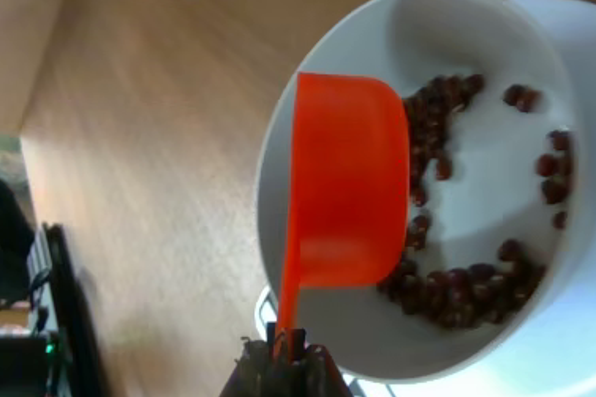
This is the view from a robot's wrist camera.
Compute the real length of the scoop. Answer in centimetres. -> Looks like 5.0cm.
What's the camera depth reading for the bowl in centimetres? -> I'd say 17.3cm.
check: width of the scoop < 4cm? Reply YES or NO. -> YES
